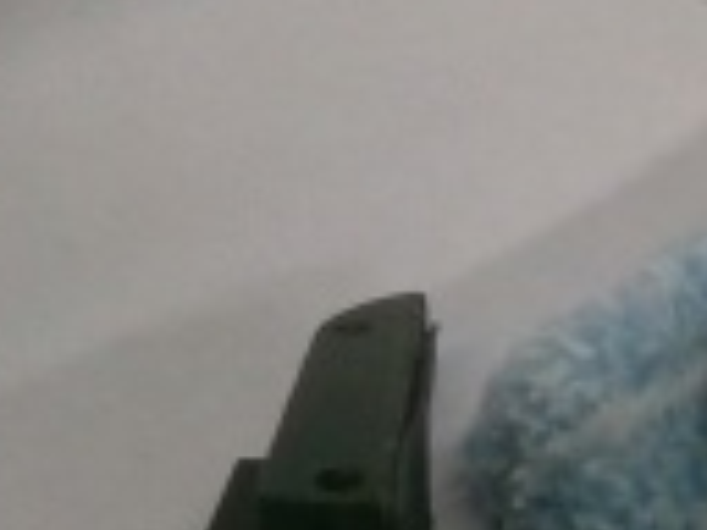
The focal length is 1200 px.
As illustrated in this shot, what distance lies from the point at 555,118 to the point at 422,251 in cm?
2.3

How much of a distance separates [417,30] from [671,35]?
30 mm

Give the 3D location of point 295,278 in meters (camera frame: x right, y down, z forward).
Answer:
(-0.005, 0.001, 0.118)

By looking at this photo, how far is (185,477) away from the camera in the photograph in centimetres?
10.8

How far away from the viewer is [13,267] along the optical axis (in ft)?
0.377

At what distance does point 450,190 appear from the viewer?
12.5cm

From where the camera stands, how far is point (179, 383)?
112mm

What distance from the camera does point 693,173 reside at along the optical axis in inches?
5.10

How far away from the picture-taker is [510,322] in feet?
0.390

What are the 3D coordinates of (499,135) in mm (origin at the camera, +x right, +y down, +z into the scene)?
(16, -14, 128)

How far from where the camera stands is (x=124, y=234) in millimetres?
118

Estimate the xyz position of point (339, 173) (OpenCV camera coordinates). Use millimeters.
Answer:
(-1, -9, 124)

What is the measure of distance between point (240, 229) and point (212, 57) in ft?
0.067

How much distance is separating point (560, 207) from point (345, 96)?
26mm

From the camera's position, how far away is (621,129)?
131mm

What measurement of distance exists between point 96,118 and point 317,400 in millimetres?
54

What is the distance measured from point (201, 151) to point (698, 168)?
0.176 feet

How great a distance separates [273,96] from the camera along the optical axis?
0.127 metres
